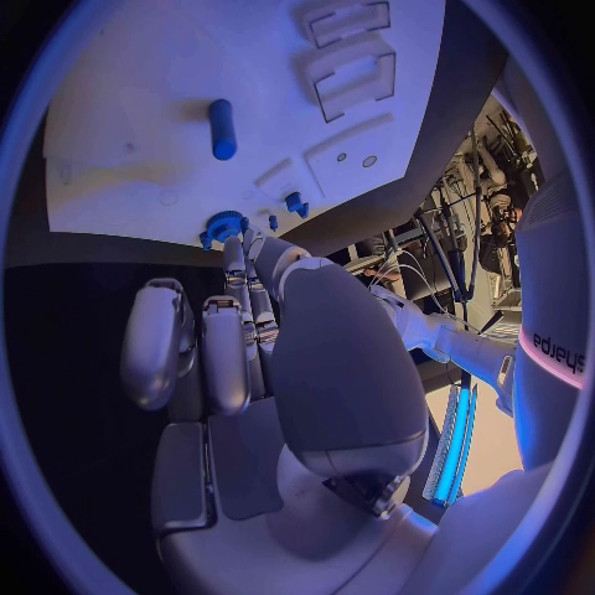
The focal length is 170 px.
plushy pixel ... not visible
gear (x, y) ... 223,228
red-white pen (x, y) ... no red-white pen in this image
the peg near 222,128 depth value ... 7.8 cm
